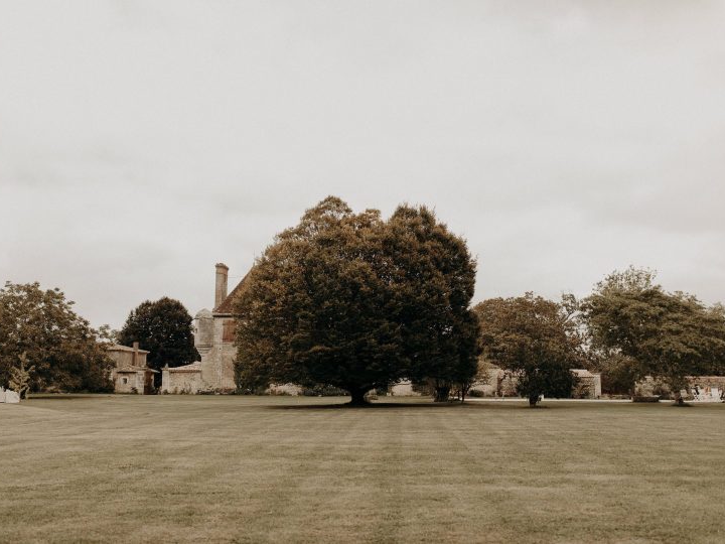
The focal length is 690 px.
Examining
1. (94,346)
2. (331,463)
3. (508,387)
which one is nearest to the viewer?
(331,463)

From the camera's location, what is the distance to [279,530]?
7904 millimetres

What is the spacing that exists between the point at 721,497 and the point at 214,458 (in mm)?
8745

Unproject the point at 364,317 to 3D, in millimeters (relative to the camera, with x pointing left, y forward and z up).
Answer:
(-79, 38264, -2534)

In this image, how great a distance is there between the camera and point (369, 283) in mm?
38615

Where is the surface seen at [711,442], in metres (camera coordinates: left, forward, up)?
(-8.65, 17.38, -4.23)

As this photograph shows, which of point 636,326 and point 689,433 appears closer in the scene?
point 689,433

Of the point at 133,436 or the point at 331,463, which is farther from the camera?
the point at 133,436

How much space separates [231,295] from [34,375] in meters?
26.3

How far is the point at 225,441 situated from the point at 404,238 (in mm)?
25328

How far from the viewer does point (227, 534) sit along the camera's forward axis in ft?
25.4

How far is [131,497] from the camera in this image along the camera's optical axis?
9687 mm

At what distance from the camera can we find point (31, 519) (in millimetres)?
8332

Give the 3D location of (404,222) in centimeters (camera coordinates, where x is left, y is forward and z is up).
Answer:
(-255, 4239, 305)

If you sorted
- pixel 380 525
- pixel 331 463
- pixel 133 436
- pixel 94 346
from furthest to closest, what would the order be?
pixel 94 346 > pixel 133 436 > pixel 331 463 > pixel 380 525

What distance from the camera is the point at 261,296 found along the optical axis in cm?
3990

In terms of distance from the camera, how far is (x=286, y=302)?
38.7 m

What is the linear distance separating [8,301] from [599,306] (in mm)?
44665

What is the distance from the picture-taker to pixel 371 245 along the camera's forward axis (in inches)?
1570

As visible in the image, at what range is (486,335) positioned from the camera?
72783 mm

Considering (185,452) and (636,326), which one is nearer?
(185,452)

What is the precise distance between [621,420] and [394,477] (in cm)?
1733

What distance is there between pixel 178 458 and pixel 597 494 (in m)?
7.78
